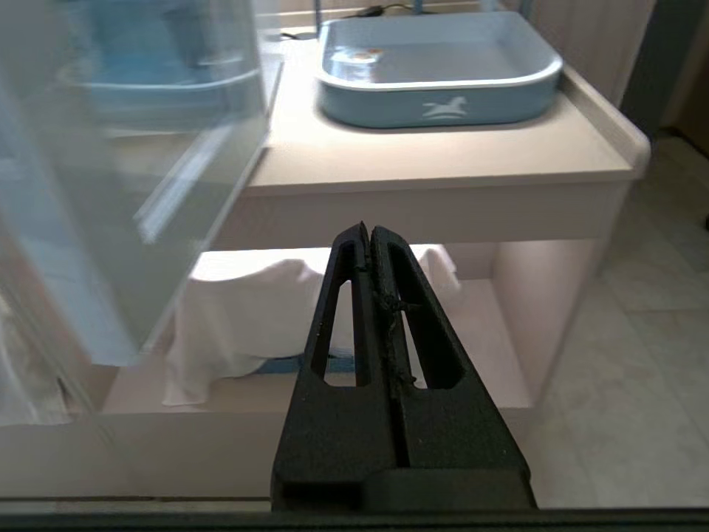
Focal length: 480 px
> Can you tell how far the surface at (547, 257) is from the camera? Round it. Don't use digits.
eighty centimetres
> Please tell me the depth of the surface at (142, 415) as seen from the camera. Round it. Don't use digits.
ninety centimetres
> Give the depth of the surface at (25, 496) relative to the camera. Round it. Don't use digits.
one hundred eleven centimetres
> What's the camera depth reading for the surface at (209, 473)? Round it. Don't use digits.
one hundred six centimetres
> How far into the scene is the surface at (538, 391), counting from the camera? Round it. Don't use digits.
eighty-six centimetres
